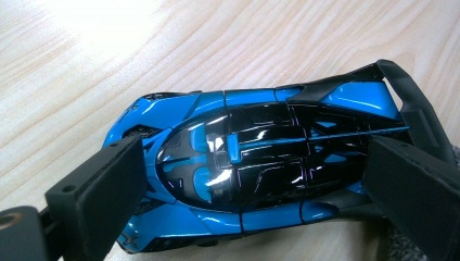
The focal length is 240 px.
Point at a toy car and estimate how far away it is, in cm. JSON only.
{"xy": [256, 152], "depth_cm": 9.3}
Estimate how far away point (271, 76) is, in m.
0.146
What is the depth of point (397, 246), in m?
0.103
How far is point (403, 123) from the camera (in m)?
0.103
